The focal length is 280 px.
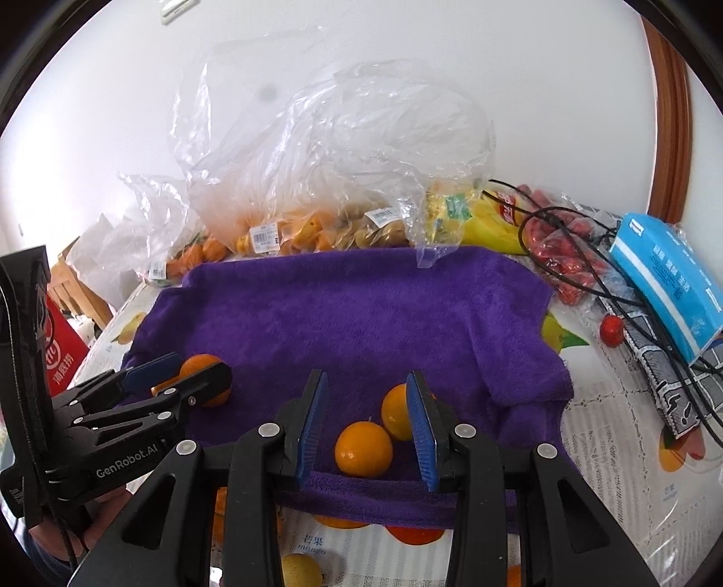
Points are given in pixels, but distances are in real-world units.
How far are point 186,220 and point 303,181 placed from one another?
0.446 feet

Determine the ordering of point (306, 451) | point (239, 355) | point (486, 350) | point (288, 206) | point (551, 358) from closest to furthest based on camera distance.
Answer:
point (306, 451) < point (551, 358) < point (486, 350) < point (239, 355) < point (288, 206)

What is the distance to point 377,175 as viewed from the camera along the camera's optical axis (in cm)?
23.0

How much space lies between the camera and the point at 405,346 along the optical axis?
209 millimetres

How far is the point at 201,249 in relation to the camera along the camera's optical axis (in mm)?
369

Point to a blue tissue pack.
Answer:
(664,280)

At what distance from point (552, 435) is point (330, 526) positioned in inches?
5.25

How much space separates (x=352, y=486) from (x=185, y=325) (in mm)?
251

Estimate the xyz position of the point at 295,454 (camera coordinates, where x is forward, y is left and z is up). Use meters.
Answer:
(0.068, 0.020, -0.041)

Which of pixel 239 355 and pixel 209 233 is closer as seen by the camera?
pixel 239 355

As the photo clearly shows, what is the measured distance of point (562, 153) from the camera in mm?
290

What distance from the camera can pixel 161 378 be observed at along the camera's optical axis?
161mm

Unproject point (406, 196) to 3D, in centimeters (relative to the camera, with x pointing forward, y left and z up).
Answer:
(22.2, -3.4, 9.4)

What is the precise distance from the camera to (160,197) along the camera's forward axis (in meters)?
0.239

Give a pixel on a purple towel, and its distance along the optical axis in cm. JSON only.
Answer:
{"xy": [362, 307], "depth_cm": 24.8}

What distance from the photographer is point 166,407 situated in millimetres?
103

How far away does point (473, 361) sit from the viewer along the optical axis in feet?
0.607

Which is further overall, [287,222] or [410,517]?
[287,222]

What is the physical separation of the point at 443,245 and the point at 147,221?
361 mm
